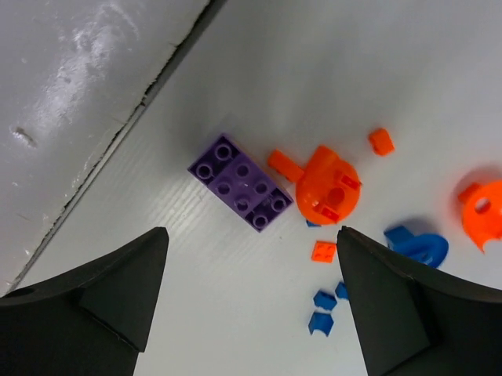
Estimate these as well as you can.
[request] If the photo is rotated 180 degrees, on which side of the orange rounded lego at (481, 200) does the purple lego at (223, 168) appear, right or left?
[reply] Right.
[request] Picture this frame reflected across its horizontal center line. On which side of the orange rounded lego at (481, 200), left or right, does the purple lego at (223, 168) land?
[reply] Left.
